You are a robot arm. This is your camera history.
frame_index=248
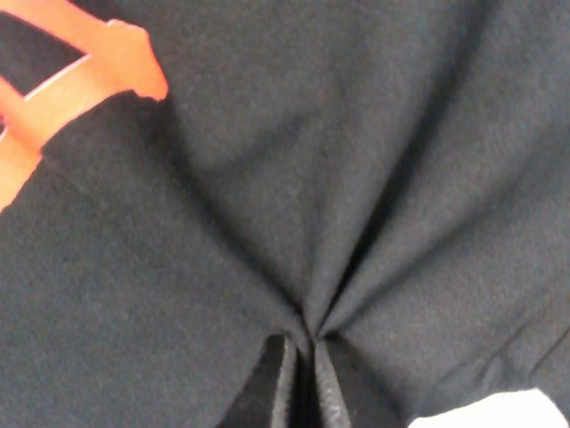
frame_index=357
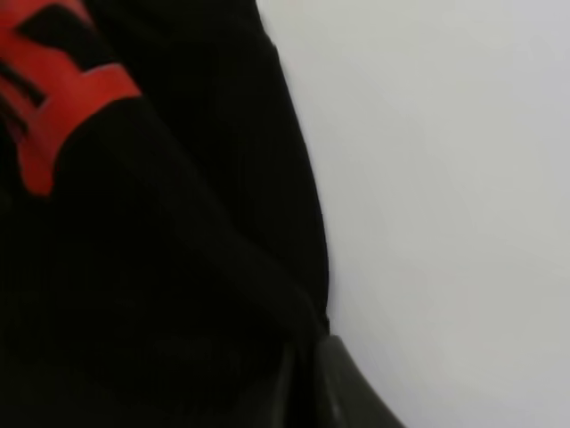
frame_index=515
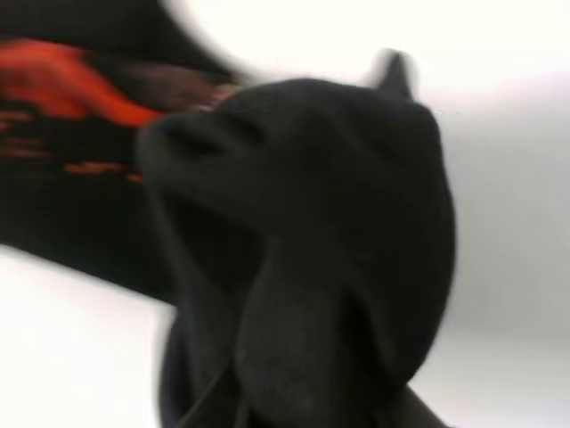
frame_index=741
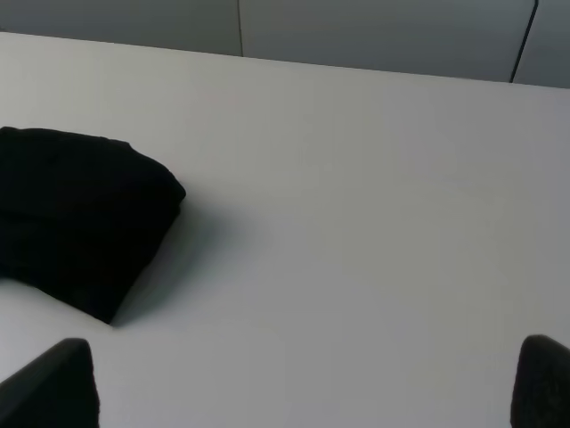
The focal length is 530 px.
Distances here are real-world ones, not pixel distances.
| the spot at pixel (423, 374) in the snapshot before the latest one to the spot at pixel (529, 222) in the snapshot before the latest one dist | 9.5 centimetres |
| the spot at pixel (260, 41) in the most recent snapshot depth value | 77.0 centimetres |
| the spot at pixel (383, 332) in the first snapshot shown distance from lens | 11.4 centimetres |
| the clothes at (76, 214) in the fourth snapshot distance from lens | 42.0 centimetres |
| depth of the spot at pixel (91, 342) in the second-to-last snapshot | 33.9 centimetres |
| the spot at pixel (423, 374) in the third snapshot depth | 28.2 centimetres |
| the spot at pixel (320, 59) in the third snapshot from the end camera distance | 21.2 centimetres |
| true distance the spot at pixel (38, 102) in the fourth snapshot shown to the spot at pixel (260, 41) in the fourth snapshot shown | 31.4 centimetres |
